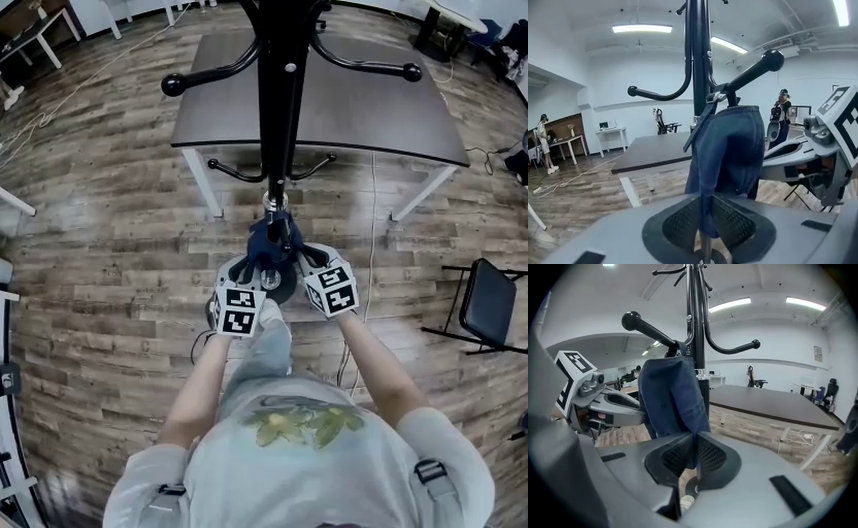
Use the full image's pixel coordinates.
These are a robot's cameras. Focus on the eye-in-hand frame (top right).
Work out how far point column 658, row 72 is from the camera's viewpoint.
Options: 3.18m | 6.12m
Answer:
3.18m
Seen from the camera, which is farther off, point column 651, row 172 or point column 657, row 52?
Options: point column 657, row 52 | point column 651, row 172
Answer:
point column 657, row 52
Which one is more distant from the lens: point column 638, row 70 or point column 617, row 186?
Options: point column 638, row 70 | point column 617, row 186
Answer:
point column 638, row 70
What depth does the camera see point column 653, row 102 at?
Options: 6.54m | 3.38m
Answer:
3.38m
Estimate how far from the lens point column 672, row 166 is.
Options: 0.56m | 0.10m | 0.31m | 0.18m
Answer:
0.56m
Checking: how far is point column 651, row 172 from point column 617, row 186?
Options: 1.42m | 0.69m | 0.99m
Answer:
1.42m
